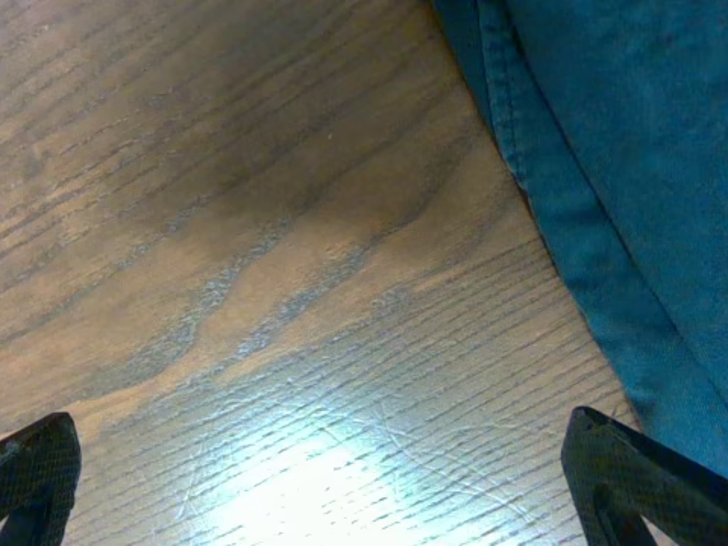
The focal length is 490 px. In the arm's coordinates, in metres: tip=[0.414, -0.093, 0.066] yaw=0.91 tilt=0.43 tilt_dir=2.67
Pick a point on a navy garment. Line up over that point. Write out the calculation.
Navy garment: at (640, 93)
Going straight down, the gripper lands at: (337, 370)
Gap right in the picture ≈ 0.096 m
Gap up in the picture ≈ 0.091 m
Picture right, in the arm's axes = (cos(yaw), sin(yaw)) = (cos(0.91), sin(0.91)) = (0.614, 0.790)
Picture up, in the arm's axes = (-sin(yaw), cos(yaw)) = (-0.790, 0.614)
Move = gap right * picture right + gap up * picture up = 0.096 * (0.614, 0.790) + 0.091 * (-0.790, 0.614) = (-0.013, 0.132) m
New position = tip + move = (0.414, -0.093) + (-0.013, 0.132) = (0.401, 0.039) m
Length of the move = sqrt((-0.013)^2 + 0.132^2) = 0.133 m
Lined up before the move (within 0.02 m)? 0.133 >= 0.02, so no
